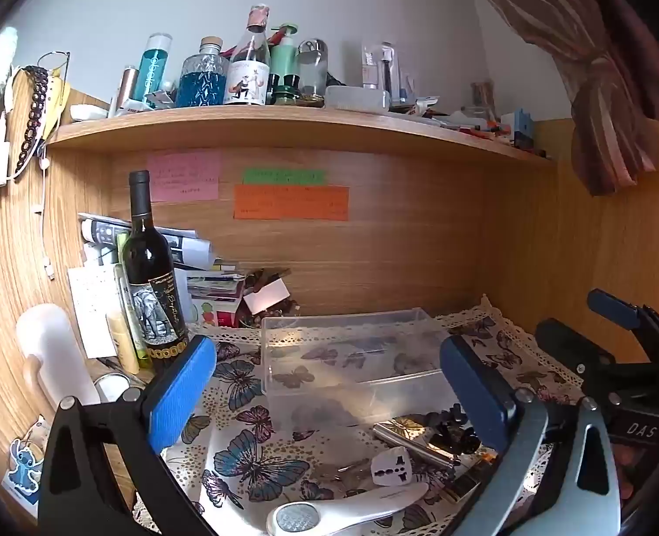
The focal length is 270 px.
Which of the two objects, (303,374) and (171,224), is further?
(171,224)

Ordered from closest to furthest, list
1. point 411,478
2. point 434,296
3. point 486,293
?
point 411,478 < point 486,293 < point 434,296

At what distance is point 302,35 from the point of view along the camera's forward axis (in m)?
0.37

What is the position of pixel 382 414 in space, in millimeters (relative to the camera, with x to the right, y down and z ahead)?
(62, 173, 279)

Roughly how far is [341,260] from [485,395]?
451 millimetres

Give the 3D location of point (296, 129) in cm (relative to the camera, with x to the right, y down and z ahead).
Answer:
(-3.8, -15.9, 27.9)

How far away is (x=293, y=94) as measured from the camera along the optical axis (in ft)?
0.87

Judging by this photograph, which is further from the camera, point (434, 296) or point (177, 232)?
point (434, 296)

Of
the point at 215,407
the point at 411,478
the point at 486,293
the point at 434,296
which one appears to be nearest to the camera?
the point at 411,478

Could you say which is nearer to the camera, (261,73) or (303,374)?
(261,73)

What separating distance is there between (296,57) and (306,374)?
46.8 cm

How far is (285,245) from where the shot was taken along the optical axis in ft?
1.58

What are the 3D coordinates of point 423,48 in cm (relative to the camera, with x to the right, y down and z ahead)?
(20.8, -47.9, 41.6)

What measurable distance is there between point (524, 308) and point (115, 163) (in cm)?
81.8

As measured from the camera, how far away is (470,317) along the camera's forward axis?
0.51m

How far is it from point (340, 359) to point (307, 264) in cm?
18.8

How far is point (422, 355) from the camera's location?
0.41m

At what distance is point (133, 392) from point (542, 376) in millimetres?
494

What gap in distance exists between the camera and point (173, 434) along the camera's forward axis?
6.5cm

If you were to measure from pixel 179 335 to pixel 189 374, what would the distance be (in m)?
0.28

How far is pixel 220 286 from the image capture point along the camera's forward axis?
14.18 inches

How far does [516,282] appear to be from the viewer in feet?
1.41

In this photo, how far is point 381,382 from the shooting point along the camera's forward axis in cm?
25.5
